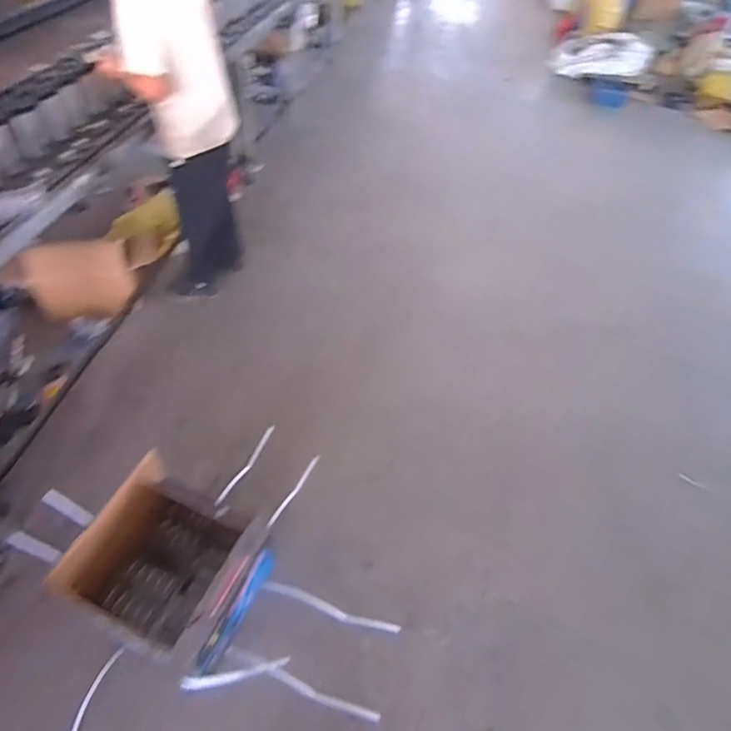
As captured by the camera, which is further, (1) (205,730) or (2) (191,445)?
(2) (191,445)

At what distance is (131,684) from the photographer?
1334 millimetres

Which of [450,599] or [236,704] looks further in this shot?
[450,599]

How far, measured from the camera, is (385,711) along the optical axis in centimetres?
141.9

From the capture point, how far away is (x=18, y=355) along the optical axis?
6.748ft

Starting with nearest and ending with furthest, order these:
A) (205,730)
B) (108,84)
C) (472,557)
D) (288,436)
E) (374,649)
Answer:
(205,730) → (374,649) → (472,557) → (288,436) → (108,84)

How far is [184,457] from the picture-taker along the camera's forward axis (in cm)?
183.5

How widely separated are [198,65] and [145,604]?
72.24 inches

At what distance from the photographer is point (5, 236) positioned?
1.341m

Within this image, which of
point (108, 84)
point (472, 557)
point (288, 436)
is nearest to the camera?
point (472, 557)

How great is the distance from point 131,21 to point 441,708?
2331 millimetres

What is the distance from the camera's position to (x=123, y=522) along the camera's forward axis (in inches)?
51.22

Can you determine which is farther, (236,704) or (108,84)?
(108,84)

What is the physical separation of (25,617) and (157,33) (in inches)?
74.74

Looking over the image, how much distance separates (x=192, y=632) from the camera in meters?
1.084

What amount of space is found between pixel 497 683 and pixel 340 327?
1378mm

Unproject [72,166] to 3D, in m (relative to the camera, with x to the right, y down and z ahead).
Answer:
(-1.011, -0.684, 1.644)

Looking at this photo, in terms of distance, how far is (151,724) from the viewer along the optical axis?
1292mm

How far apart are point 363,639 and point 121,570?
2.475 ft

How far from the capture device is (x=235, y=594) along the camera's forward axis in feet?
4.236

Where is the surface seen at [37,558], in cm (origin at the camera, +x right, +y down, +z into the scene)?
(-104.3, 61.4, 152.1)

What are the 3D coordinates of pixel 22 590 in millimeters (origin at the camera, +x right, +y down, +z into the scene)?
(-1067, 701, 1487)

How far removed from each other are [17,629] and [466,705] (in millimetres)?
1366
